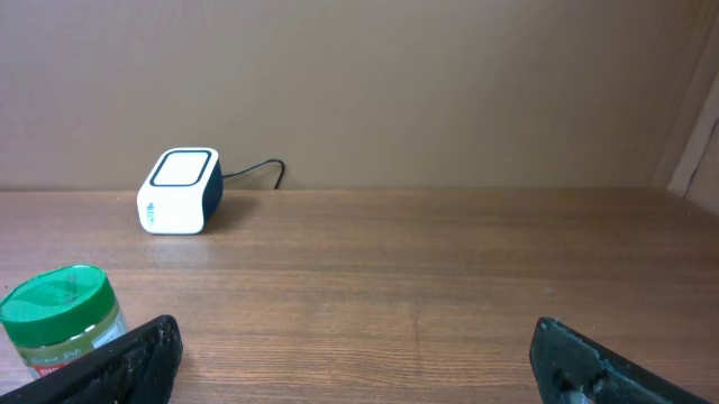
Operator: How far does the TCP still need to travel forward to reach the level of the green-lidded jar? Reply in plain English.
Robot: Counting only the direction the gripper points, the green-lidded jar is ahead of the jaw tips by 12.2 cm.
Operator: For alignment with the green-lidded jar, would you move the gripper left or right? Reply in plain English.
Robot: The green-lidded jar is positioned to the gripper's left.
